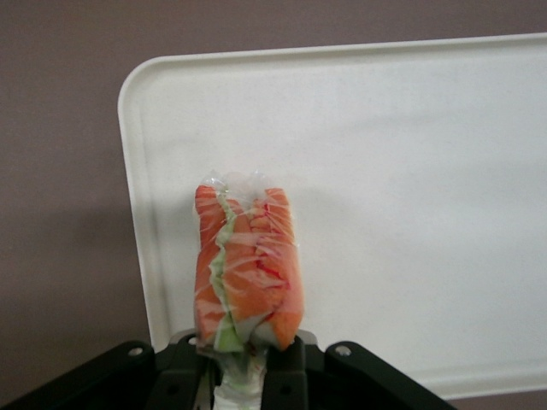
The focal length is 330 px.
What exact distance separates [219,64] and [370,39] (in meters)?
0.105

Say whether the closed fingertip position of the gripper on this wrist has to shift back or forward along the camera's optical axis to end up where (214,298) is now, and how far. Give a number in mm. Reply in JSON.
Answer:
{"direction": "back", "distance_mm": 51}

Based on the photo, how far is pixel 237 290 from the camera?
0.110 meters

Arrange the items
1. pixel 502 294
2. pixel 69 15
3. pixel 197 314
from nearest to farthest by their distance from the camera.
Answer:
pixel 197 314, pixel 69 15, pixel 502 294

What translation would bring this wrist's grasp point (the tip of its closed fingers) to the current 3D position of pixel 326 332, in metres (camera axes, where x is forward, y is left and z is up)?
(0.091, -0.051, -0.043)

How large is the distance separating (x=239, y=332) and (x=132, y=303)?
17.4 cm

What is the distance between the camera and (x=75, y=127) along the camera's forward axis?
0.742 feet

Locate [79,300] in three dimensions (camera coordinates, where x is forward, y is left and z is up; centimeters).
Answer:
(24.4, 14.6, -6.7)

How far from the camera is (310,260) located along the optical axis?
9.69 inches

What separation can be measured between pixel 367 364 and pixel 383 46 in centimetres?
20.5

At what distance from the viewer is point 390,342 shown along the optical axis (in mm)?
259

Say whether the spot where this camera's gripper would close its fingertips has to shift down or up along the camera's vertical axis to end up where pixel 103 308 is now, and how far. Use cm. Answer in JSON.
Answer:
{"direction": "down", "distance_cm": 2.2}

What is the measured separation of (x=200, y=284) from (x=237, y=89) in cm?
15.2

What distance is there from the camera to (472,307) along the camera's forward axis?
0.259 m

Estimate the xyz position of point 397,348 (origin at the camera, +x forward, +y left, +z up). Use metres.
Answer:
(0.260, -0.096, -0.109)

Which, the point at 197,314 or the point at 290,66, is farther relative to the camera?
the point at 290,66

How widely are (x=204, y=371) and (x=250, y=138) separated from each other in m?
0.160

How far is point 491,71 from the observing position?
23.3 cm

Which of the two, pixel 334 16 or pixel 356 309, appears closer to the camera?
pixel 334 16

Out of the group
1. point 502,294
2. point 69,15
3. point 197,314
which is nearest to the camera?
point 197,314

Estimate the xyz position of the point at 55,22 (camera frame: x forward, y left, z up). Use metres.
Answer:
(0.216, 0.144, 0.122)

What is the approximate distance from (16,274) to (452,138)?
331 mm

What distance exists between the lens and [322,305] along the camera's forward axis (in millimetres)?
252

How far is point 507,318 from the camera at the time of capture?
262 mm

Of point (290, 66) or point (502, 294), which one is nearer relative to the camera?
point (290, 66)

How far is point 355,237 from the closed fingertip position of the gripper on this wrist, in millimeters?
113

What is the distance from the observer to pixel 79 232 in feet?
0.777
